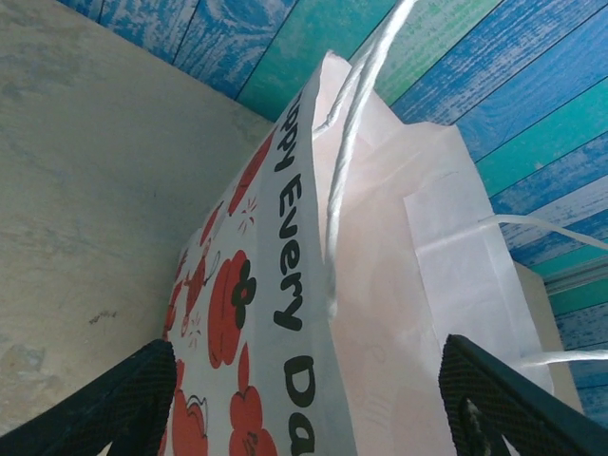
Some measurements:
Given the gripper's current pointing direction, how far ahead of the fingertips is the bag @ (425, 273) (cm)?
Around 12.1 centimeters.
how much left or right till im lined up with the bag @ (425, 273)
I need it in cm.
7.2 centimeters right.
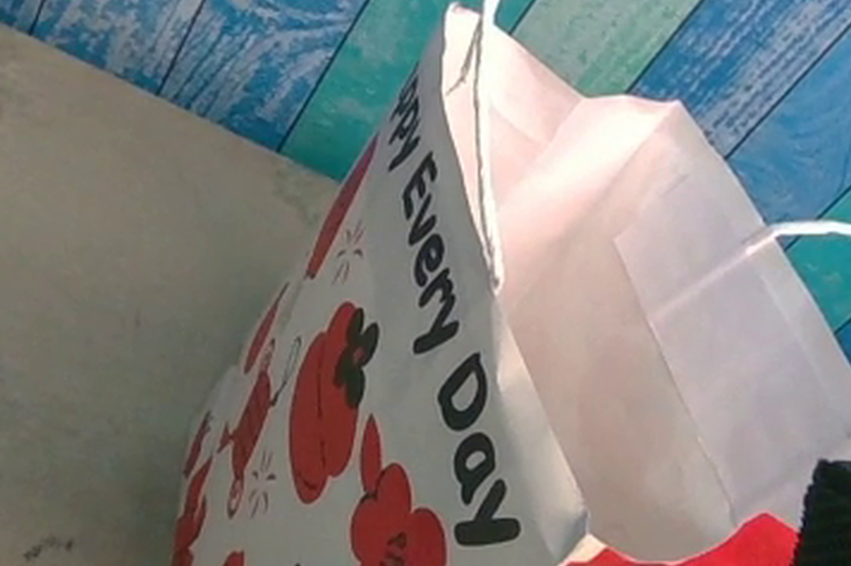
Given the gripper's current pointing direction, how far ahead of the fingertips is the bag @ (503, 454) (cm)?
Around 7.5 centimeters.
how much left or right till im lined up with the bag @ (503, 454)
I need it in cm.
2.6 centimeters right.
